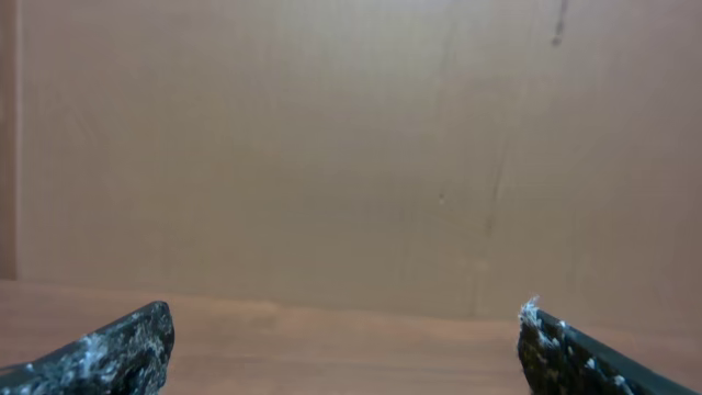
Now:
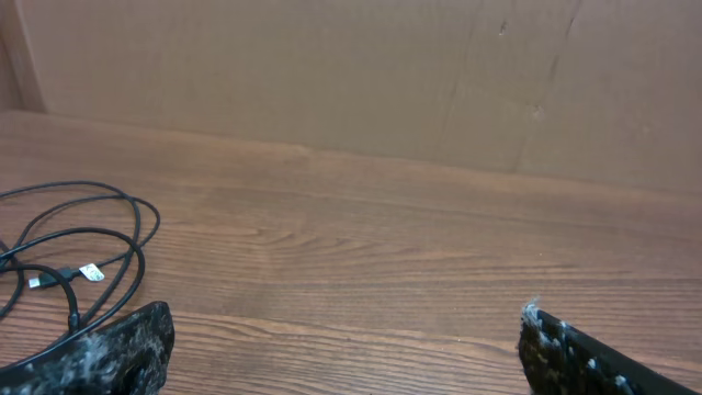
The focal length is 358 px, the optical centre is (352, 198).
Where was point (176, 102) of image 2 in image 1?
[151, 265]
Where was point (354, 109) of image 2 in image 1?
[320, 266]
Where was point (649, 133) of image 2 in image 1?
[583, 275]
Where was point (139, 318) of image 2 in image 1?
on the gripper
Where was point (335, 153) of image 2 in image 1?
[302, 308]
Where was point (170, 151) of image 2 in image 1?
hidden
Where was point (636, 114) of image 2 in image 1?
[568, 260]
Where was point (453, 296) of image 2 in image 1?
out of view
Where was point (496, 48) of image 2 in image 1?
[439, 212]
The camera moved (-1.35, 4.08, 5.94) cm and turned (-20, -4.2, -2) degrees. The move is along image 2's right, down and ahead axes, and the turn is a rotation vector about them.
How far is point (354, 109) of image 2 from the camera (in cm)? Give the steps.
Match in image 1: (320, 266)
Lens distortion: small
Without the rotation = (320, 266) rotated by (20, 4.2, 2) degrees = (347, 139)
Shift in y = 139 - 109 = 30 px
Pixels from centre = 139 - 198 = -59 px
Depth = (focal length · move down - pixels from centre · move ahead) / shift = (358 · 4.08 - (-59) · 5.94) / 30 = (1460.64 - (-350.46)) / 30 = 1811.1 / 30 = 60.4 cm
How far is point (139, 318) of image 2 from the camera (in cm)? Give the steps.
Match in image 1: it moves with the camera, so can't triangulate
Depth ≈ 8.1 cm
